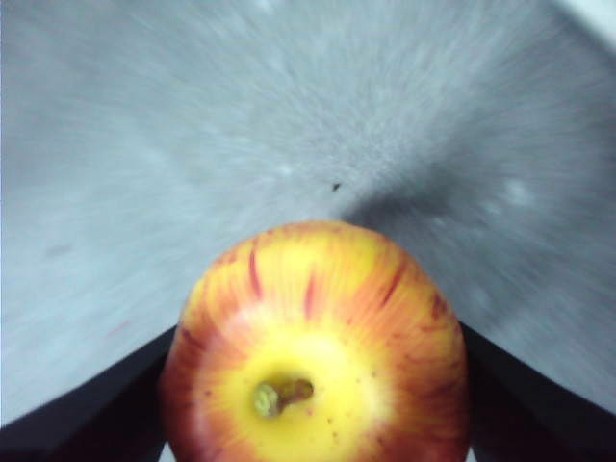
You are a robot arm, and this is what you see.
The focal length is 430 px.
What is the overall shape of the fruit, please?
Roughly round.

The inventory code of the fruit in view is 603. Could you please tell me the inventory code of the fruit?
603

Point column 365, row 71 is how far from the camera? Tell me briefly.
Approximately 0.165 m.

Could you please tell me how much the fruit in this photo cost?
Can't tell from the photo.

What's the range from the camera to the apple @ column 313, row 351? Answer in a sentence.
The camera is 0.078 m from the apple @ column 313, row 351.

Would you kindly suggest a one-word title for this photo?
Apple

